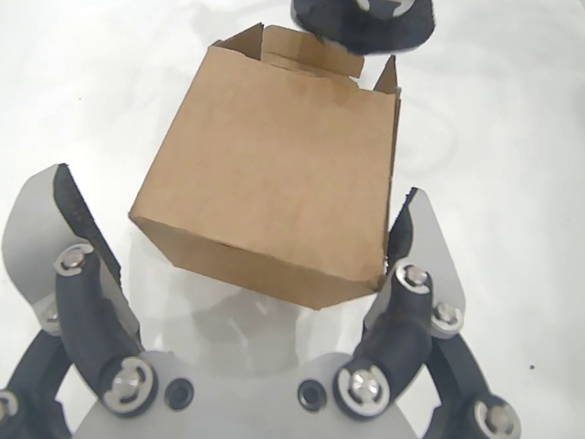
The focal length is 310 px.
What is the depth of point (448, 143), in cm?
21.6
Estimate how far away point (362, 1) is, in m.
0.099
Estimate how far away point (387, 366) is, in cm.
6.3
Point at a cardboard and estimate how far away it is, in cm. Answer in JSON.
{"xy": [265, 187], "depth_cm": 9.9}
